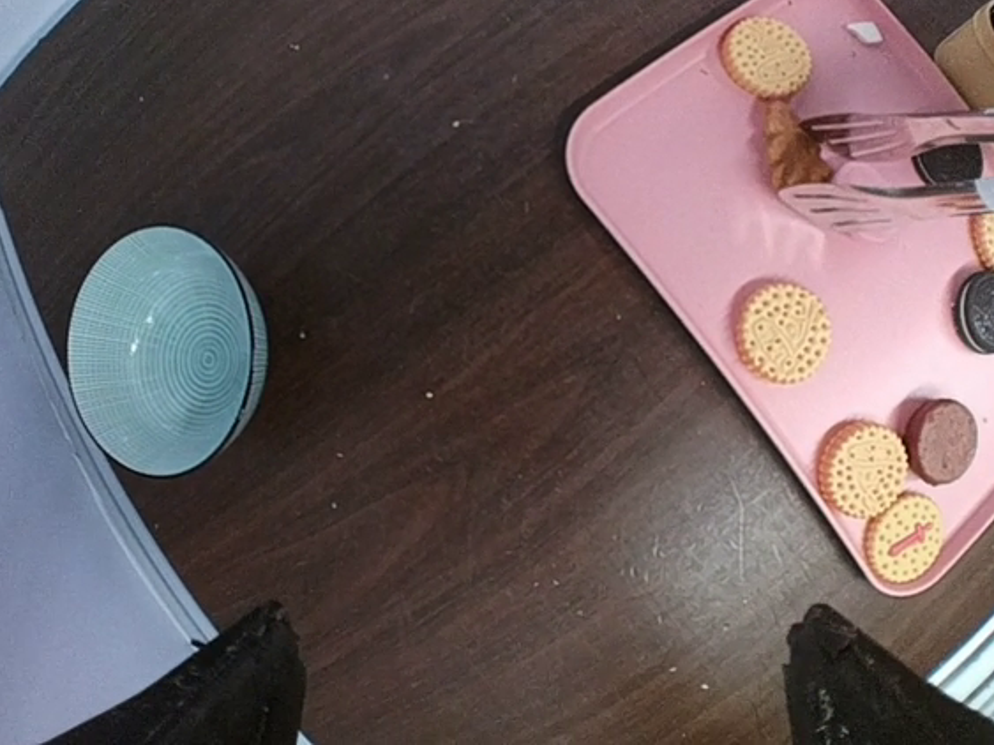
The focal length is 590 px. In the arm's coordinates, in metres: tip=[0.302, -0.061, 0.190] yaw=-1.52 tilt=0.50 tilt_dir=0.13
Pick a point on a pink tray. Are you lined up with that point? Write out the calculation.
Pink tray: pixel (666, 161)
Where the gripper would land: (561, 482)
Offset right in the picture ≈ 0.051 m
Offset up in the picture ≈ 0.153 m
Picture right, in the arm's axes = (cos(yaw), sin(yaw)) = (cos(-1.52), sin(-1.52)) = (0.051, -0.999)
Picture up, in the arm's axes = (-sin(yaw), cos(yaw)) = (0.999, 0.051)
Move = offset right * picture right + offset up * picture up = 0.051 * (0.051, -0.999) + 0.153 * (0.999, 0.051) = (0.155, -0.043) m
Target = tip + move = (0.302, -0.061) + (0.155, -0.043) = (0.457, -0.104) m
Distance to move = sqrt(0.155^2 + (-0.043)^2) = 0.161 m
Lined up (within 0.02 m)? 0.161 >= 0.02, so no
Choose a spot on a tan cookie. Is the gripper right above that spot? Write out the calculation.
Tan cookie: pixel (783, 334)
Where the gripper would land: (561, 482)
Offset right in the picture ≈ 0.103 m
Offset up in the picture ≈ 0.068 m
Picture right, in the arm's axes = (cos(yaw), sin(yaw)) = (cos(-1.52), sin(-1.52)) = (0.051, -0.999)
Picture up, in the arm's axes = (-sin(yaw), cos(yaw)) = (0.999, 0.051)
Move = offset right * picture right + offset up * picture up = 0.103 * (0.051, -0.999) + 0.068 * (0.999, 0.051) = (0.073, -0.099) m
Target = tip + move = (0.302, -0.061) + (0.073, -0.099) = (0.375, -0.160) m
Distance to move = sqrt(0.073^2 + (-0.099)^2) = 0.123 m
Lined up (within 0.02 m)? 0.123 >= 0.02, so no
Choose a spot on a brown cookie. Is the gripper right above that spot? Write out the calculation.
Brown cookie: pixel (940, 435)
Where the gripper would land: (561, 482)
Offset right in the picture ≈ 0.192 m
Offset up in the picture ≈ 0.017 m
Picture right, in the arm's axes = (cos(yaw), sin(yaw)) = (cos(-1.52), sin(-1.52)) = (0.051, -0.999)
Picture up, in the arm's axes = (-sin(yaw), cos(yaw)) = (0.999, 0.051)
Move = offset right * picture right + offset up * picture up = 0.192 * (0.051, -0.999) + 0.017 * (0.999, 0.051) = (0.027, -0.191) m
Target = tip + move = (0.302, -0.061) + (0.027, -0.191) = (0.329, -0.252) m
Distance to move = sqrt(0.027^2 + (-0.191)^2) = 0.193 m
Lined up (within 0.02 m)? 0.193 >= 0.02, so no
